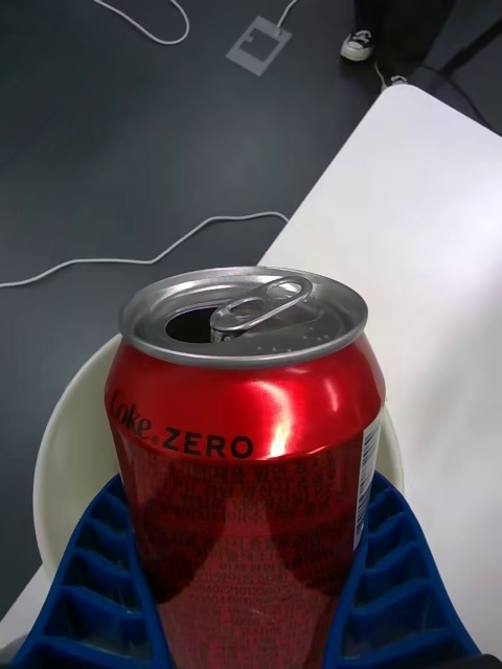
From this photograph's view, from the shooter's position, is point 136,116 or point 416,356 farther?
point 136,116

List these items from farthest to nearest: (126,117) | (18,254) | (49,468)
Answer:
(126,117), (18,254), (49,468)

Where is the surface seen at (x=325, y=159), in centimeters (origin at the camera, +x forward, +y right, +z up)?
(137.6, 25.7, 59.6)

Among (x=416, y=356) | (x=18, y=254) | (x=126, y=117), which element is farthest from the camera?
(x=126, y=117)

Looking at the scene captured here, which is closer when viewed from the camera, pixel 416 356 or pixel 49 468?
pixel 49 468

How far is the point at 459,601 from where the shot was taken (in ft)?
1.450

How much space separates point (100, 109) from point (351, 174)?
1.179 metres

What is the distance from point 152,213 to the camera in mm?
1317

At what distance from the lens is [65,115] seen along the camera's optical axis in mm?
1369

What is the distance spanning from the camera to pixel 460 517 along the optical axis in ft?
1.516

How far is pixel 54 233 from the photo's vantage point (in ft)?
4.237

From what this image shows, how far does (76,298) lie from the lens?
4.131 feet

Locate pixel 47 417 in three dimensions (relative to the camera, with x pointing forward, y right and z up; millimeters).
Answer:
(1183, -584, -234)

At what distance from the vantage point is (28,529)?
44.23 inches

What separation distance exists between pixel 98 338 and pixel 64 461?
104.9 cm

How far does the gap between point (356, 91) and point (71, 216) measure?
3.488 ft

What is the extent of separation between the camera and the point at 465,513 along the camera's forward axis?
1.520ft

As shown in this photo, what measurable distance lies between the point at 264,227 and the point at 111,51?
0.838 m

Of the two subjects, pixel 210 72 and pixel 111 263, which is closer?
pixel 111 263

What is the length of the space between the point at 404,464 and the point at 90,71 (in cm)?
158.8

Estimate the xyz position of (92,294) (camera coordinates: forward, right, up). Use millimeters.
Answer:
(1264, -483, 131)

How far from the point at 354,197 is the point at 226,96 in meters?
1.093

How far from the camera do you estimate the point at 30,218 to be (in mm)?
1296
